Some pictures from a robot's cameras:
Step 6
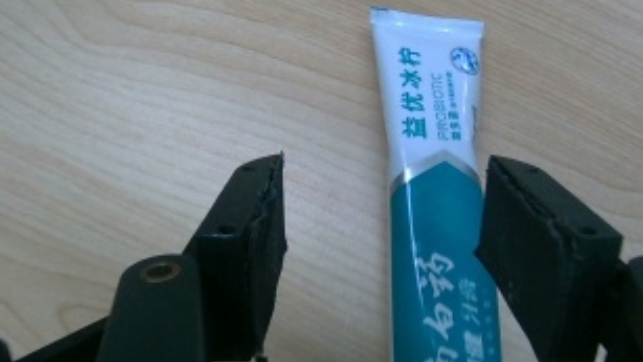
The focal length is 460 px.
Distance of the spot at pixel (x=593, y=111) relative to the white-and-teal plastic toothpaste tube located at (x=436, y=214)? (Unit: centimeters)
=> about 9 centimeters
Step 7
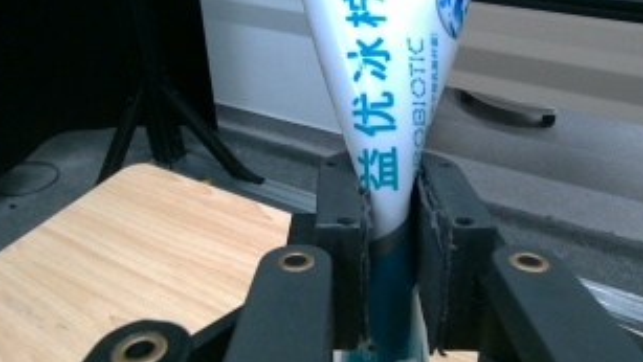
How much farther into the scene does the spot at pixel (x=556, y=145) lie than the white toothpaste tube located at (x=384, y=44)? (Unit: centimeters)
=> about 153 centimeters
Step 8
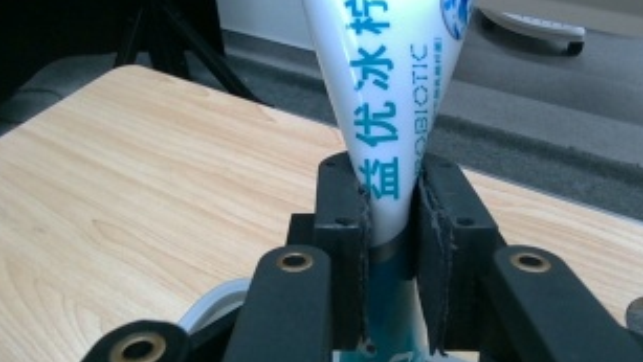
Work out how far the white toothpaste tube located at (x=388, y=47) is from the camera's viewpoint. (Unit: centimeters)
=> about 8 centimeters
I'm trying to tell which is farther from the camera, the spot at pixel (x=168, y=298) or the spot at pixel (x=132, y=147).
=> the spot at pixel (x=132, y=147)
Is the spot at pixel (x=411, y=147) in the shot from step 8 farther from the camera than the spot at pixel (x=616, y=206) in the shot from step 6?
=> no
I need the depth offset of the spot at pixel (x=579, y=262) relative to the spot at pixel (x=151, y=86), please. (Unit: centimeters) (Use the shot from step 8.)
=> about -18 centimeters
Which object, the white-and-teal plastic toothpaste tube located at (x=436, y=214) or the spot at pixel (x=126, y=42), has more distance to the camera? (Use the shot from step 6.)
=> the spot at pixel (x=126, y=42)
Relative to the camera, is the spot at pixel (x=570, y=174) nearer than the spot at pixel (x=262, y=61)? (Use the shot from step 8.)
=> yes
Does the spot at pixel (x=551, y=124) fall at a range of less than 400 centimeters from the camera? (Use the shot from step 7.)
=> yes
